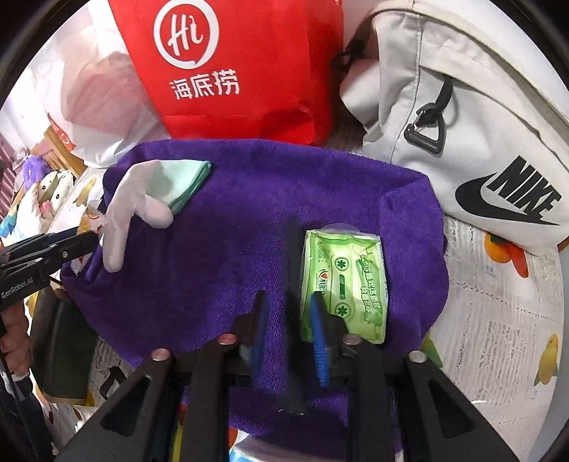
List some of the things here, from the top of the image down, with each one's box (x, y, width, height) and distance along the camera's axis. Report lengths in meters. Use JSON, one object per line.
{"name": "purple towel", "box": [62, 140, 386, 316], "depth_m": 0.162}
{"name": "white glove", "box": [102, 160, 72, 113], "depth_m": 0.171}
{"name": "green tissue packet", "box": [301, 230, 87, 114], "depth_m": 0.133}

